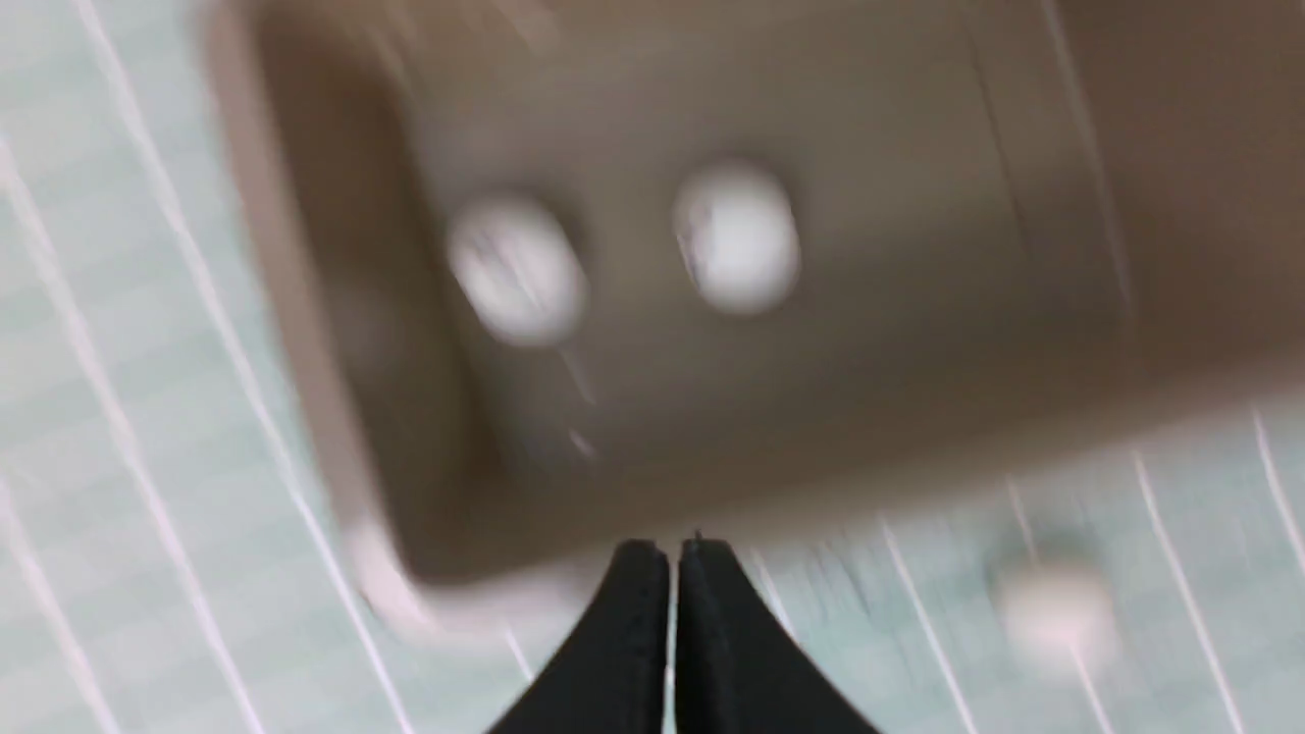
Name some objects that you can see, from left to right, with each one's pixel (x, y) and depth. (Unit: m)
1. white round object: [518, 269]; 0.293 m
2. white round object: [736, 226]; 0.320 m
3. brown cardboard box: [1032, 229]; 0.341 m
4. white round object: [1057, 617]; 0.348 m

